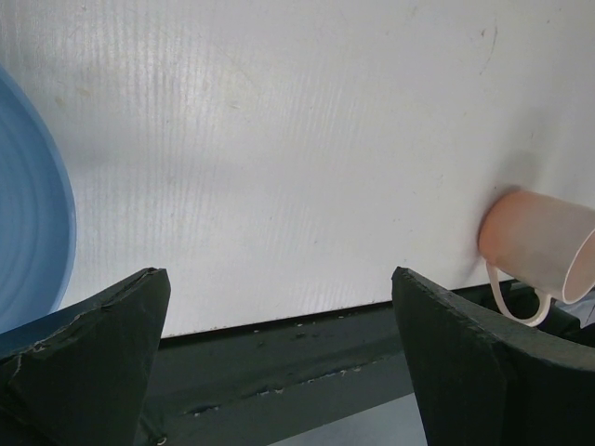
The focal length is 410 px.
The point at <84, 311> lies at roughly 9.6 cm from the camera.
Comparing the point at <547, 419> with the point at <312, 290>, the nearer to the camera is the point at <547, 419>.
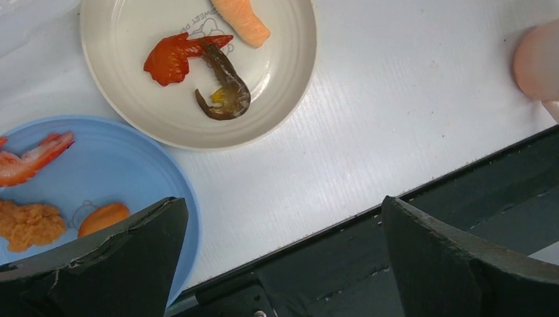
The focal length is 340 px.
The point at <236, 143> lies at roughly 30.9 cm from the camera.
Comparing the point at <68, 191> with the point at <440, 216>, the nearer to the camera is the point at <68, 191>.
